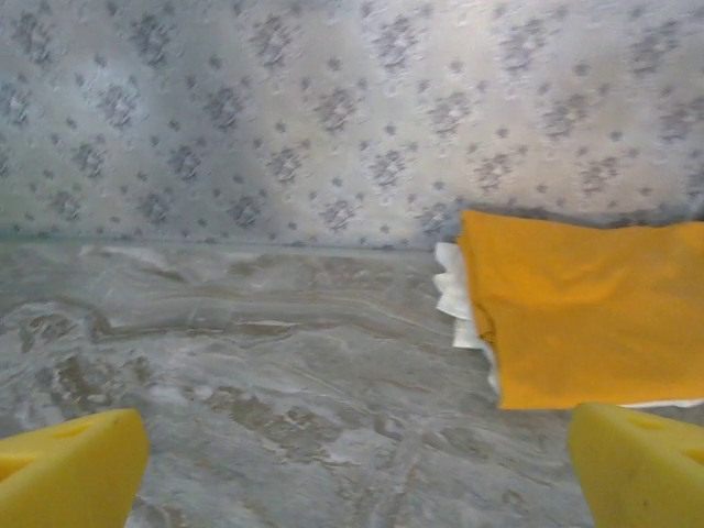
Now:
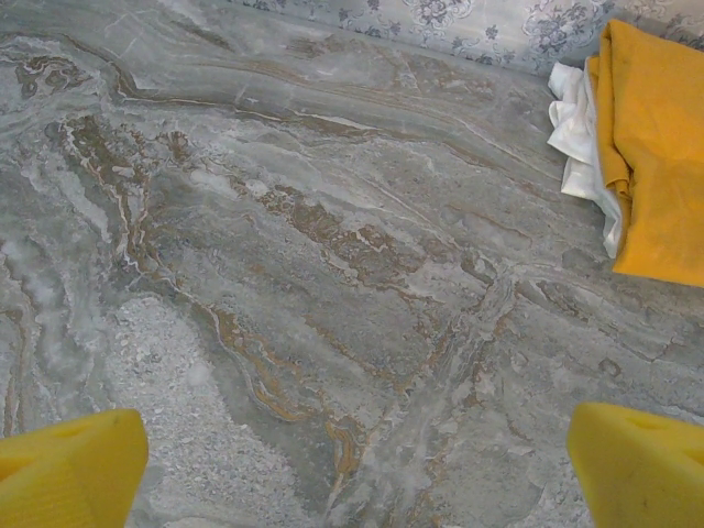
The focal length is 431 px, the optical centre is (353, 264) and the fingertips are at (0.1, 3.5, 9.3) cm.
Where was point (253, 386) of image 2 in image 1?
out of view
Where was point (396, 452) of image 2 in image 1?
out of view
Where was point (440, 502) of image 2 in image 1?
out of view
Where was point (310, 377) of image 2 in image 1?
out of view
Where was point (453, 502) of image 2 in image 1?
out of view
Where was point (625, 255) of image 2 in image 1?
[503, 393]
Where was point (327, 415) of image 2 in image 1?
out of view
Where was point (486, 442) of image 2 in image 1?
out of view
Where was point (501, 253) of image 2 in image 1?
[407, 410]
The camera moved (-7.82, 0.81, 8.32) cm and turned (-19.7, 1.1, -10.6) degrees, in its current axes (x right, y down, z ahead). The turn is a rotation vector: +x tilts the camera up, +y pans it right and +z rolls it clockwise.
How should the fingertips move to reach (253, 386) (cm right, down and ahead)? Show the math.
In image 1: out of view, so can't triangulate
Estimated depth ≈ 24.4 cm
Right of the camera = (x − centre x) × depth / focal length = (253 − 353) × 24.4 / 431 = -5.7 cm
Down from the camera = (y − centre y) × depth / focal length = (386 − 264) × 24.4 / 431 = 6.9 cm
From the fingertips = (right, down, depth) − fingertips = (-5.7, 6.9, 24.4) − (0.1, 3.5, 9.3) = (-5.8, 3.4, 15.1) cm
Is that point where the fingertips would close? no
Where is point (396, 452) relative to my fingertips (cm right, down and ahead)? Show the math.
In image 1: out of view, so can't triangulate
Estimated depth ≈ 23.7 cm
Right of the camera = (x − centre x) × depth / focal length = (396 − 353) × 23.7 / 431 = 2.4 cm
Down from the camera = (y − centre y) × depth / focal length = (452 − 264) × 23.7 / 431 = 10.3 cm
From the fingertips = (right, down, depth) − fingertips = (2.4, 10.3, 23.7) − (0.1, 3.5, 9.3) = (2.3, 6.8, 14.4) cm
Is that point where the fingertips would close? no
